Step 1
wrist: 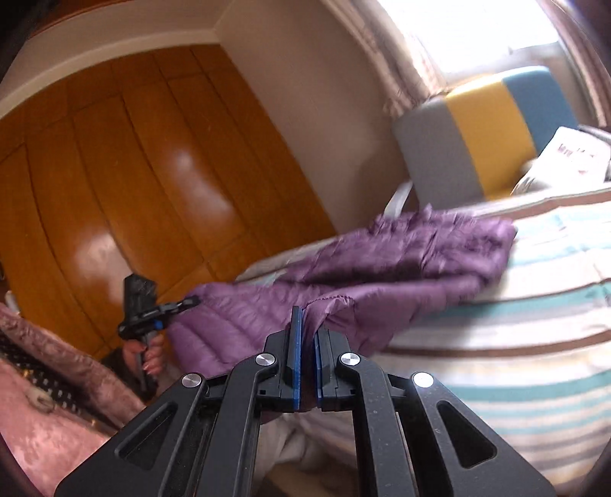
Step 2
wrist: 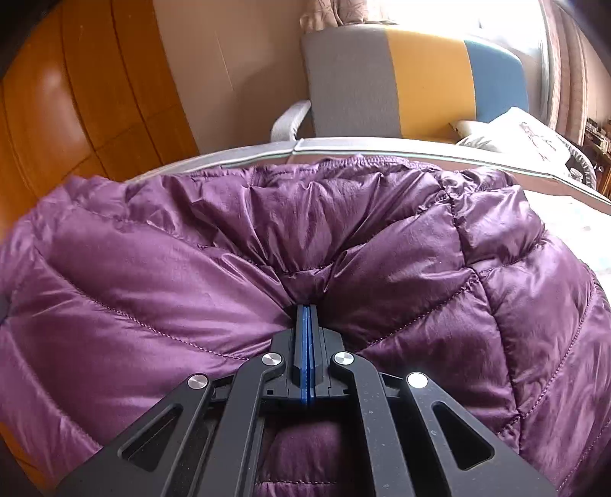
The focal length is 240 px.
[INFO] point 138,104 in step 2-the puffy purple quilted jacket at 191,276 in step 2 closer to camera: the puffy purple quilted jacket at 191,276 in step 2
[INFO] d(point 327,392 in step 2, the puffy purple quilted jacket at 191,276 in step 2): 3.7 inches
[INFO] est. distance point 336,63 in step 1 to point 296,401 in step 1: 71.0 inches
